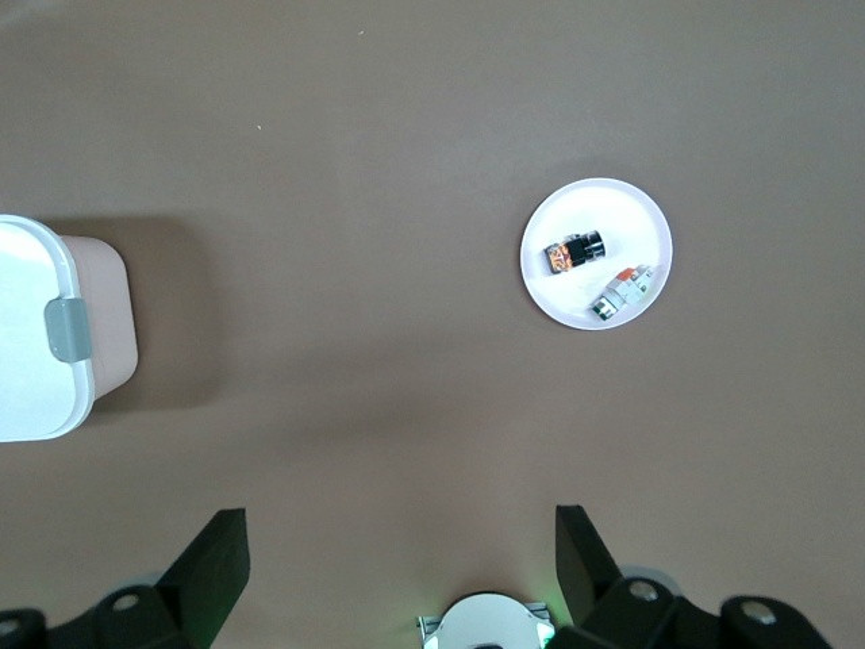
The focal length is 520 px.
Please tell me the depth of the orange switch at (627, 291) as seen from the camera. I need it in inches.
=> Its depth is about 24.7 inches.
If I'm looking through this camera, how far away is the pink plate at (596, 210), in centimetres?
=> It's roughly 64.0 centimetres from the lens.
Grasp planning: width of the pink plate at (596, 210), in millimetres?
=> I'd say 186 millimetres.
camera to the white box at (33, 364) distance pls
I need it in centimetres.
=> Roughly 53.6 centimetres.
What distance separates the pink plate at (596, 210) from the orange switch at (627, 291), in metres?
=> 0.106 metres or so.
